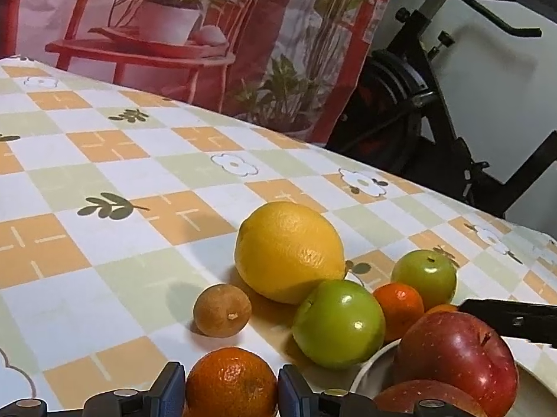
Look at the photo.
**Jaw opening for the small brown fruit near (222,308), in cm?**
2.8

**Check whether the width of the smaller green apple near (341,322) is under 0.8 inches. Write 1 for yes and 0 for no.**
0

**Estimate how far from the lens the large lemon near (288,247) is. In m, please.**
0.232

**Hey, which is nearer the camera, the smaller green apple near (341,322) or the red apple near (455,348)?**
red apple

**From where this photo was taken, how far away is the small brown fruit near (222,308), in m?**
0.212

